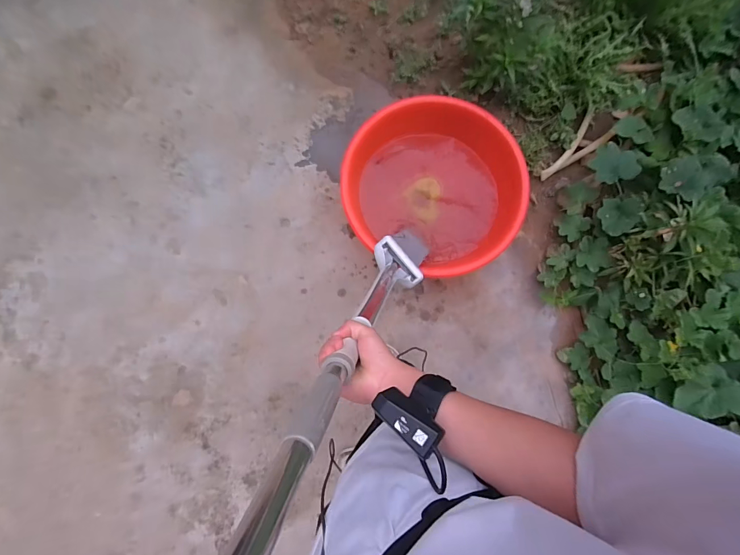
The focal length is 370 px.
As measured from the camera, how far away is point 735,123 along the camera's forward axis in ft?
4.341

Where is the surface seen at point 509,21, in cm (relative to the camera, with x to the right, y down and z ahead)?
(45.1, -82.8, 119.2)

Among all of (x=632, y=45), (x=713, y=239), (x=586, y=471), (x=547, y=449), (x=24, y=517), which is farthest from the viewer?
(x=632, y=45)

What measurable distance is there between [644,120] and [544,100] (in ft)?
1.202

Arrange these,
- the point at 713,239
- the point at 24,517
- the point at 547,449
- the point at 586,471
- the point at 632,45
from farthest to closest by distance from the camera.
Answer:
the point at 632,45 → the point at 24,517 → the point at 713,239 → the point at 547,449 → the point at 586,471

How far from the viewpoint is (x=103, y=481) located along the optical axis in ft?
4.320

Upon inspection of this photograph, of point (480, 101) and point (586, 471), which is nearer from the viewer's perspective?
point (586, 471)

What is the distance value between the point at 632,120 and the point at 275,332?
152.6cm

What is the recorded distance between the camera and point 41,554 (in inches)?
50.73

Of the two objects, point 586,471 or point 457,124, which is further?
point 457,124

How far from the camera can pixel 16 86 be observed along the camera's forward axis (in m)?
1.489

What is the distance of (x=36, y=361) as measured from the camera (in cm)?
135.1

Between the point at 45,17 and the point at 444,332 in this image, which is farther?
the point at 45,17

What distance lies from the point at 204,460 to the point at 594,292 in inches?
60.40

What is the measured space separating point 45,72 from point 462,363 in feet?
6.613

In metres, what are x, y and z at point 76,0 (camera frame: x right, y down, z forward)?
(-1.238, -1.166, 1.553)

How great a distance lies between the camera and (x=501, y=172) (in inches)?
52.28

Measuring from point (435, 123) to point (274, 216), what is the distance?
0.698 metres

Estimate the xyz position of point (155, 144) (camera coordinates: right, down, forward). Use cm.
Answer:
(-85.3, -52.7, 146.4)

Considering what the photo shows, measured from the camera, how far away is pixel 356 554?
1.206 ft

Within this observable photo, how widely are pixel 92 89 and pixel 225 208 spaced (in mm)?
736

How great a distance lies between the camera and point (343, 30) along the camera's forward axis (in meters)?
1.507

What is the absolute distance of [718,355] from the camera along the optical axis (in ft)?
3.757
